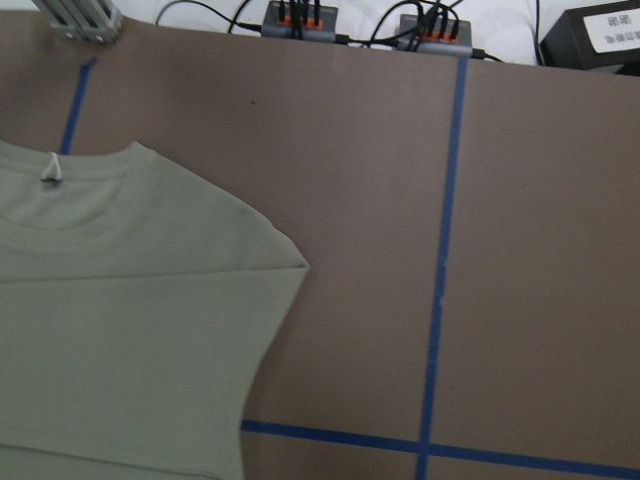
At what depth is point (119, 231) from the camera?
465 mm

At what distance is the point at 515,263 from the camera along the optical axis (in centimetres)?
45.9

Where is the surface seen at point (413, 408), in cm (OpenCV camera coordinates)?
(8.7, 15.7, 43.3)

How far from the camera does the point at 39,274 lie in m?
0.457

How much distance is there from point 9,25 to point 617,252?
0.684m

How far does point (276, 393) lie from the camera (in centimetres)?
43.6

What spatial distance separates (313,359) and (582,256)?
28.3 centimetres

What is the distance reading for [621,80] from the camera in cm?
49.5

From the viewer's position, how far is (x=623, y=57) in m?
0.538

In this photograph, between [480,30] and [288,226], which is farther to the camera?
[480,30]

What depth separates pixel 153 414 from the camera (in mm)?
430

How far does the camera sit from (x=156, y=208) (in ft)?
1.542

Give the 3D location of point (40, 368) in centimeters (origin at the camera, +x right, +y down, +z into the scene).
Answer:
(-26.3, 12.1, 43.9)

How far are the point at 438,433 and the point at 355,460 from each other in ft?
0.265

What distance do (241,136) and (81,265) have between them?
204mm

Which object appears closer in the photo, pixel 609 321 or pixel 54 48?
pixel 609 321

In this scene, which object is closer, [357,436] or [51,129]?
[357,436]

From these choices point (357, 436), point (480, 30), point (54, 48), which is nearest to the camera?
point (357, 436)

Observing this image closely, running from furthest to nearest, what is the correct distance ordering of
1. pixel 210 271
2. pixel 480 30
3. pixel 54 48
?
pixel 480 30
pixel 54 48
pixel 210 271

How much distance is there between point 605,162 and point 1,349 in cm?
62.5

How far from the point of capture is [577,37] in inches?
21.40

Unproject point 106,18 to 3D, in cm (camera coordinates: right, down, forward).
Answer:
(-21.6, -22.4, 47.0)

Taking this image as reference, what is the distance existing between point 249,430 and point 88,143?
33.0 centimetres
